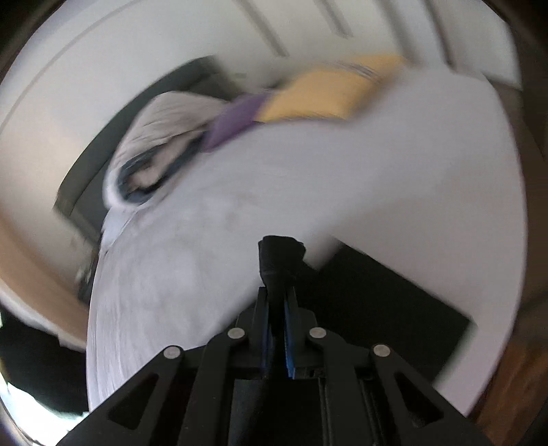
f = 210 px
I'd like the distance from the camera to the yellow pillow at (325, 93). In centimetres, please. Tell me briefly. Estimated at 47.1 cm.
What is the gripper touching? Black fabric
Guess how far the rolled duvet at (161, 141) is from the lens. In centimetres, please. Tell me briefly. Looks like 86.7 cm.
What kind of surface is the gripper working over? It is working over a bed with a white sheet.
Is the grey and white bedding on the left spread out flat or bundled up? Bundled up
In terms of distance to the camera, which is greater: the purple pillow at (236, 120) or the white bed at (274, 192)? Tell me briefly. It's the purple pillow.
